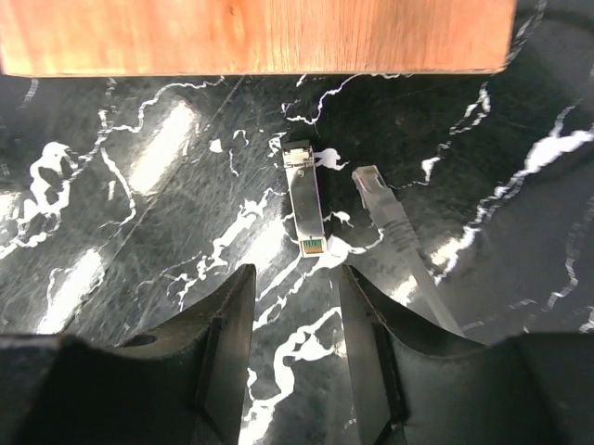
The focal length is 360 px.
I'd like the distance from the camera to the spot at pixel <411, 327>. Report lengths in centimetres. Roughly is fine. 8
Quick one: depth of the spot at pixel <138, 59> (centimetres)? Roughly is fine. 16
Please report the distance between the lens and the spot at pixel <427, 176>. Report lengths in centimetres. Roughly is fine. 17
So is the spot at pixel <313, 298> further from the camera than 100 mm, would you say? Yes.
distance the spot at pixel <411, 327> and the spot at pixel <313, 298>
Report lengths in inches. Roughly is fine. 5
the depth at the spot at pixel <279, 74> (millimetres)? 166
